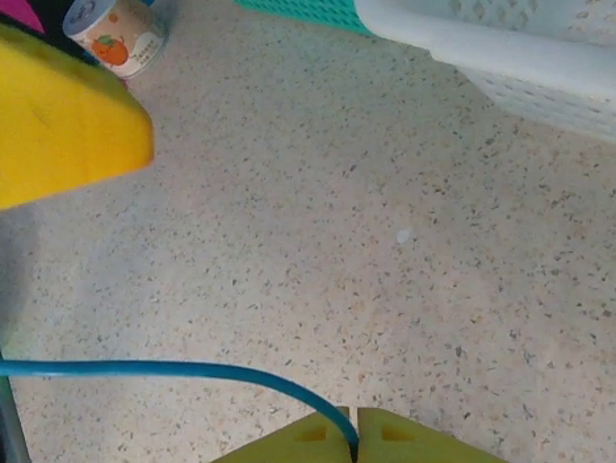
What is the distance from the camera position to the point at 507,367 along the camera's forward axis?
0.223 metres

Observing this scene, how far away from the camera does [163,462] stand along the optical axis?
11.93 inches

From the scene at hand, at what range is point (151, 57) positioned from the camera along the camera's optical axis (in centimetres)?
52.1

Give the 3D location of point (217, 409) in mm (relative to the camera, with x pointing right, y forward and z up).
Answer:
(-52, 299, -103)

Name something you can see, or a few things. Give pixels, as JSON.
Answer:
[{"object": "thin blue wire", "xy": [164, 372]}]

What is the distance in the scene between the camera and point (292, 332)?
29.4 cm

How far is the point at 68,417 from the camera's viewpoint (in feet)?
1.191

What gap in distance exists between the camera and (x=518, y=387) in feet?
0.712

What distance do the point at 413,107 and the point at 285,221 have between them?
10.8 centimetres

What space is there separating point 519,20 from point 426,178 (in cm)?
9.8

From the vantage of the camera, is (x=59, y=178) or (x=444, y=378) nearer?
(x=59, y=178)

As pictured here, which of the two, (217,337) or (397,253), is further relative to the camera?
(217,337)

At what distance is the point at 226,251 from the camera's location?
35.2 centimetres

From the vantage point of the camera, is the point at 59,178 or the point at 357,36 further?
the point at 357,36

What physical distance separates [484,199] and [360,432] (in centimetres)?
21.1

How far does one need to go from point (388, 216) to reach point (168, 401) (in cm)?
17.6

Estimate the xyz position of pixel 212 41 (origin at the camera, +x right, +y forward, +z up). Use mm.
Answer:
(-87, 482, 174)

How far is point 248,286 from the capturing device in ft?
1.073
